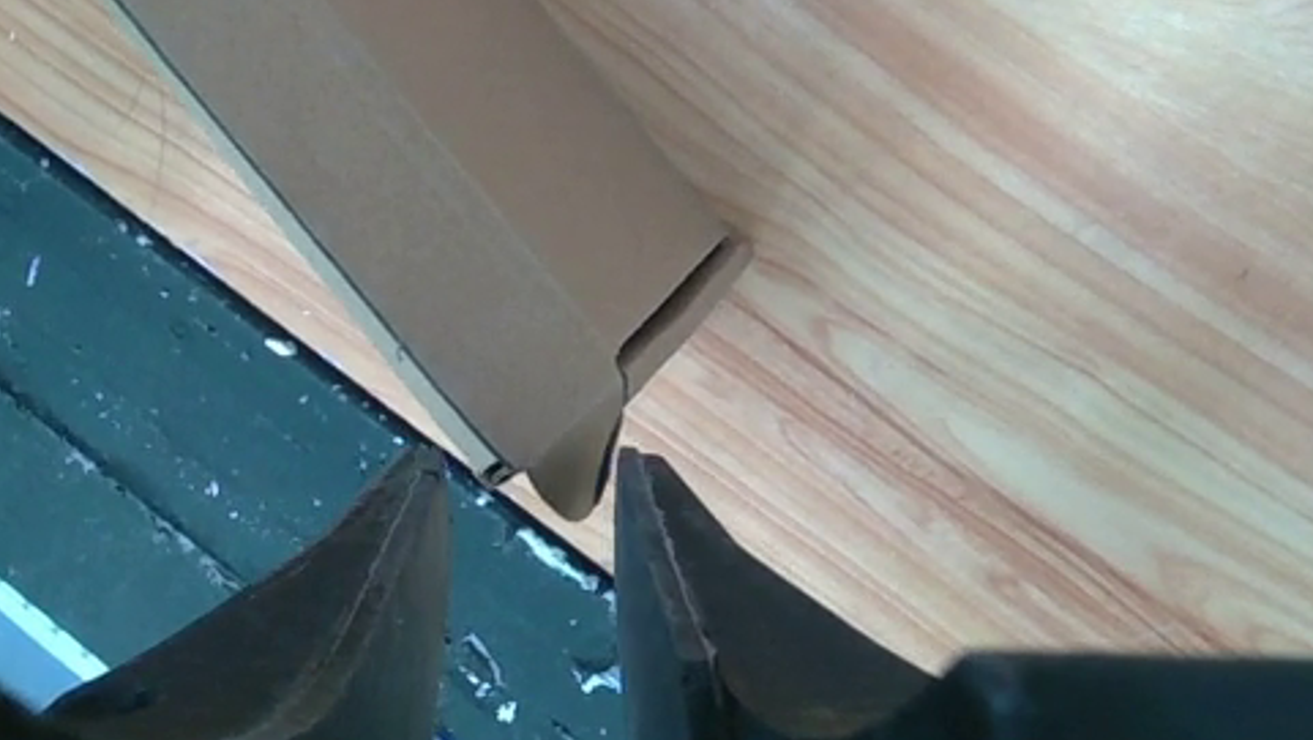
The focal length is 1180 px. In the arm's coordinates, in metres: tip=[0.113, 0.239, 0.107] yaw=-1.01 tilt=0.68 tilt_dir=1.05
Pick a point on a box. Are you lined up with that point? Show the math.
Box: at (511, 236)
Spot straight below the gripper: (481, 479)
Gap right in the picture ≈ -0.001 m
Gap up in the picture ≈ 0.029 m
Picture right, in the arm's axes = (cos(yaw), sin(yaw)) = (cos(-1.01), sin(-1.01)) = (0.532, -0.847)
Picture up, in the arm's axes = (-sin(yaw), cos(yaw)) = (0.847, 0.532)
Move = gap right × picture right + gap up × picture up = -0.001 × (0.532, -0.847) + 0.029 × (0.847, 0.532) = (0.024, 0.016) m
Target = tip + move = (0.113, 0.239) + (0.024, 0.016) = (0.137, 0.255) m
Length of the move = √(0.024² + 0.016²) = 0.029 m
Lined up (within 0.02 m)? 0.029 ≥ 0.02, so no
